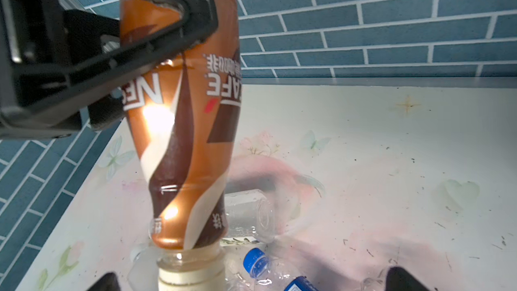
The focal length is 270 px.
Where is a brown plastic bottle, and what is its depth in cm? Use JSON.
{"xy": [182, 102], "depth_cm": 11.0}
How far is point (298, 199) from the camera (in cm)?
41.1
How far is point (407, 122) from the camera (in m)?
0.405
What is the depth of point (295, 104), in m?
0.509
